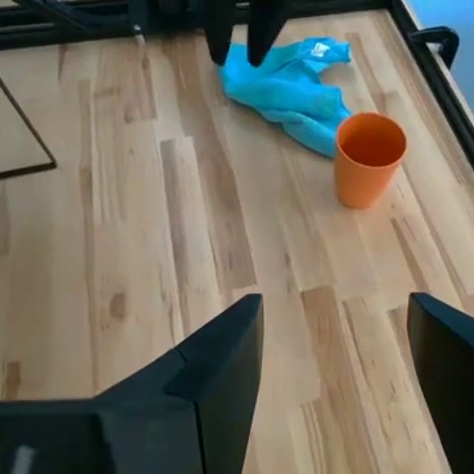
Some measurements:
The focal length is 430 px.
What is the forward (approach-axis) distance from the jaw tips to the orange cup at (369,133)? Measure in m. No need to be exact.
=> 0.42 m
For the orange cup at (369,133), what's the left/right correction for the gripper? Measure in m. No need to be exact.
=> 0.07 m to the right
